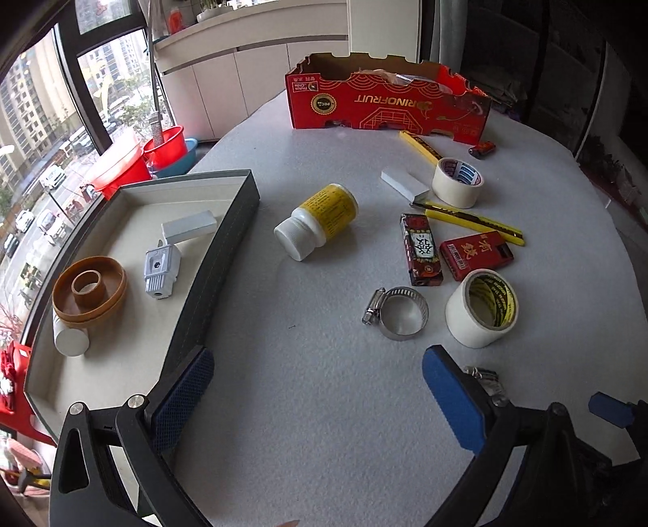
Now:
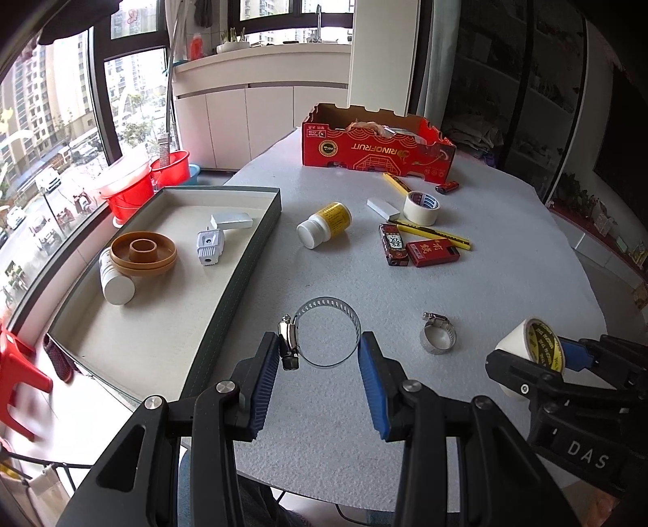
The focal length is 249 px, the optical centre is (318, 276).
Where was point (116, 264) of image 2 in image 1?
[59, 316]
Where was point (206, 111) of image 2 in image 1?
[196, 82]
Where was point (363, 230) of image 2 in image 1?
[377, 222]
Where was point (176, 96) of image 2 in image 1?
[162, 73]
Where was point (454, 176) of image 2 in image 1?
[487, 136]
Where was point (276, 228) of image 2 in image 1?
[250, 229]
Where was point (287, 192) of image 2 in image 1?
[272, 168]
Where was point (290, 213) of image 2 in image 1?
[273, 201]
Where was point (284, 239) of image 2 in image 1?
[263, 244]
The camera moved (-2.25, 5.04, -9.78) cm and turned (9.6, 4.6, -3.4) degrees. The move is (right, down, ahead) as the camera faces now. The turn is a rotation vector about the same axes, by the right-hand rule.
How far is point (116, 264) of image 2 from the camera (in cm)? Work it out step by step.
Match in image 1: (59, 316)
Lens distortion: too large to triangulate
Depth ≈ 19.4 cm
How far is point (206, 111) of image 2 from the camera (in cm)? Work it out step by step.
Match in image 1: (196, 82)
Lens distortion: too large to triangulate
Depth ≈ 116.9 cm
